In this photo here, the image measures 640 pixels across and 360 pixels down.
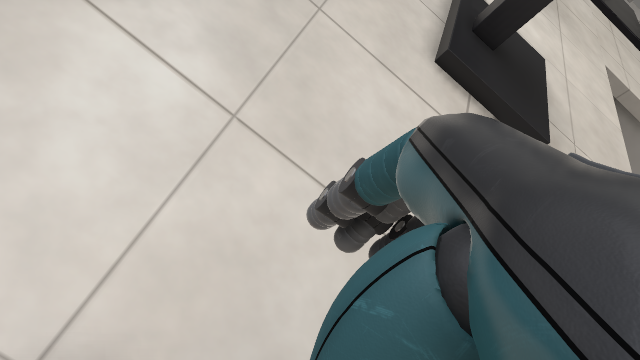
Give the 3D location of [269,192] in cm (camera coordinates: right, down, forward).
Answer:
(-5.0, 1.2, 50.0)

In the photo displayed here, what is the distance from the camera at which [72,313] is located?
0.34 meters

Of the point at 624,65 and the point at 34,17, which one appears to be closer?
the point at 34,17

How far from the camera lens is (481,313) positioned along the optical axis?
0.07m

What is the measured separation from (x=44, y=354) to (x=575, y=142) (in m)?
1.08

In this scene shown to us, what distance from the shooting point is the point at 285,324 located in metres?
0.43

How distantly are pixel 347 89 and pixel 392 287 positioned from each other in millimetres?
604

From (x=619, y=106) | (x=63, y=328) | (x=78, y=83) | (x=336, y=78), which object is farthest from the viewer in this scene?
(x=619, y=106)

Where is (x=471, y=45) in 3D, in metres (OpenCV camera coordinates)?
(0.281, -0.249, 0.928)

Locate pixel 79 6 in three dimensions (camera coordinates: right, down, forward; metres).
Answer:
(-0.230, -0.166, 0.480)

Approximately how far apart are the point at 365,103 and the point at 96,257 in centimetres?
42.1

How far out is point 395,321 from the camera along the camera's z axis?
8.8 centimetres

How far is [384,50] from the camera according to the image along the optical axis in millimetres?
795

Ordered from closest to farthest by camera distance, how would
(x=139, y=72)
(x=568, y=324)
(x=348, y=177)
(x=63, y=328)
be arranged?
1. (x=568, y=324)
2. (x=348, y=177)
3. (x=63, y=328)
4. (x=139, y=72)

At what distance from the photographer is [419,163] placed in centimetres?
11.9

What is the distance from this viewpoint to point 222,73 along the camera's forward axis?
0.55 metres

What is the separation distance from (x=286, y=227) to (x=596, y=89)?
1.27m

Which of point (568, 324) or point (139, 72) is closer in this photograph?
point (568, 324)

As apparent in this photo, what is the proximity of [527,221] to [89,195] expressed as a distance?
1.242ft

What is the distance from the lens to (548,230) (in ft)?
0.23

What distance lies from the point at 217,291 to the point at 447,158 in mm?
336

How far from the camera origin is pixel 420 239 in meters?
0.09

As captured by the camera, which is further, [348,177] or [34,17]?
[34,17]
